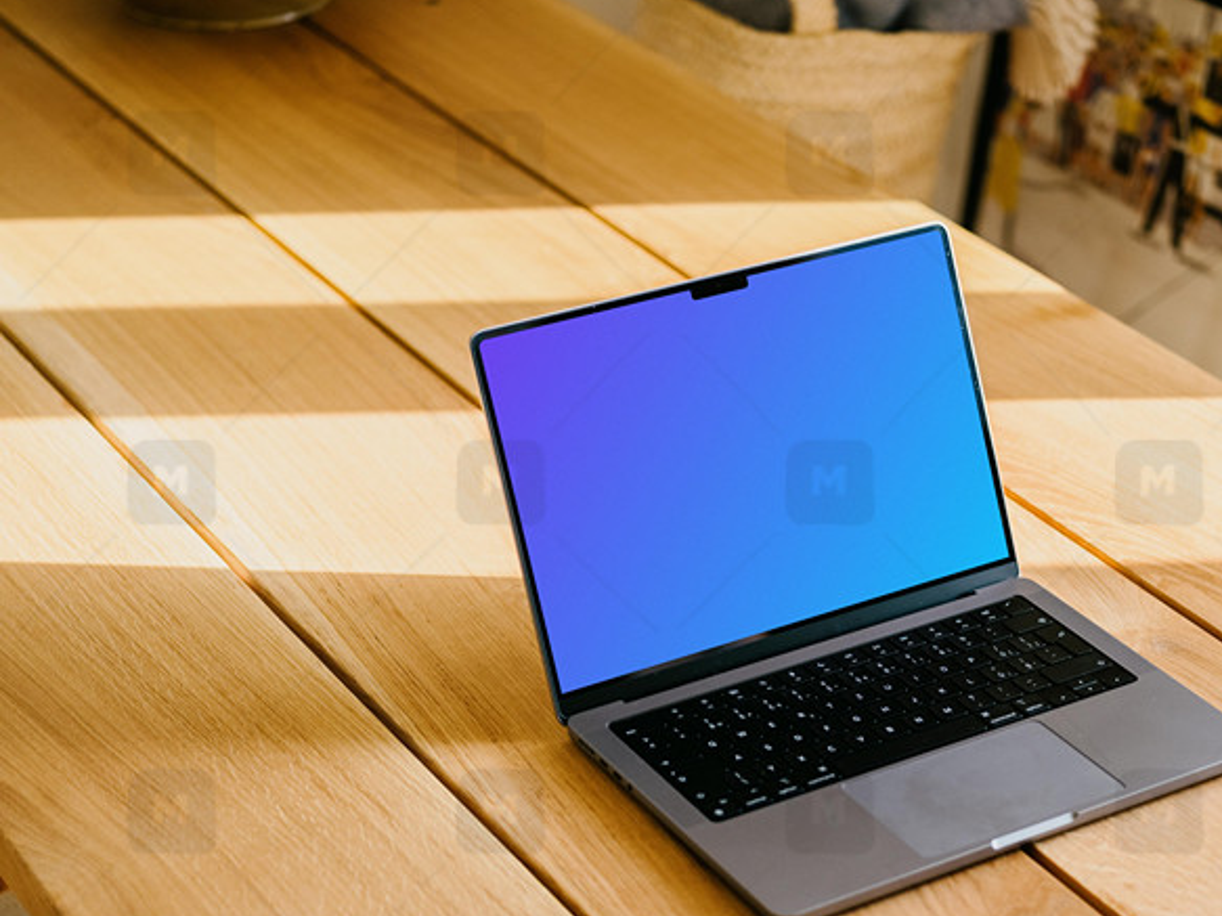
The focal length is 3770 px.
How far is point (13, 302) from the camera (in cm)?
251.4
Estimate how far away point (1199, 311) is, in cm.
339.5
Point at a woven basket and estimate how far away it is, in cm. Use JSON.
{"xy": [812, 57], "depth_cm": 316.9}
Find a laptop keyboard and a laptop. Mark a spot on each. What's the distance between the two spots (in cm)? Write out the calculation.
Laptop keyboard: at (864, 707), depth ≈ 213.2 cm
Laptop: at (810, 581), depth ≈ 217.0 cm
Offset in the image plane ≈ 7.9 cm
Depth offset = 217.0 - 213.2 = 3.8 cm
Total distance = sqrt(offset in the image plane^2 + depth offset^2) = sqrt(7.9^2 + 3.8^2) = 8.8 cm
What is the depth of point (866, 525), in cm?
217.5
